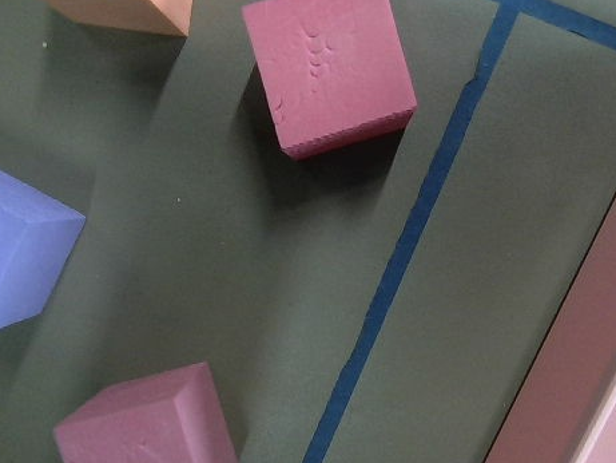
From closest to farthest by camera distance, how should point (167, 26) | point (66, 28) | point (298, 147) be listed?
point (298, 147)
point (167, 26)
point (66, 28)

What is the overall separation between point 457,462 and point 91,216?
0.233m

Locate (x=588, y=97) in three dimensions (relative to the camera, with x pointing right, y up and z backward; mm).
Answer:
(139, 66, -306)

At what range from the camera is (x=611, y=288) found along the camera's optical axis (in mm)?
257

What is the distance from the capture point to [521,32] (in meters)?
0.307

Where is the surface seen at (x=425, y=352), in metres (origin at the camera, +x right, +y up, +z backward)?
(0.061, -0.063, -0.318)

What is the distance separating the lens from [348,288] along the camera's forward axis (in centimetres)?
32.0

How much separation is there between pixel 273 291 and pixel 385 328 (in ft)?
0.203

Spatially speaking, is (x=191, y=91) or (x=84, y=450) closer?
(x=84, y=450)

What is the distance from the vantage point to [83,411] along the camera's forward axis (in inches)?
11.48

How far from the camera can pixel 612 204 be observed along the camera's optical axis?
1.013 ft

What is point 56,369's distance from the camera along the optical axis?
33.6 centimetres

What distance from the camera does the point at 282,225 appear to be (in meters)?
0.322

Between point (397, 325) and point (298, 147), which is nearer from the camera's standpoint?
point (298, 147)

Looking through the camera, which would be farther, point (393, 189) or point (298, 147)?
point (393, 189)

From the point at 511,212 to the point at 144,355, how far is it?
206mm

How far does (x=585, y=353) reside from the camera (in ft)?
0.826

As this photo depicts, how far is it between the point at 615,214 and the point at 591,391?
105mm

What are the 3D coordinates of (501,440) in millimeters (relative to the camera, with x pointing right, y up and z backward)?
(98, -106, -306)

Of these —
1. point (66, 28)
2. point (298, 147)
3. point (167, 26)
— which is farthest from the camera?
point (66, 28)

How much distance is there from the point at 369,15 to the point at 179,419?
19.1 cm

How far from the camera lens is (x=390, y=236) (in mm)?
317

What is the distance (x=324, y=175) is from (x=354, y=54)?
76mm
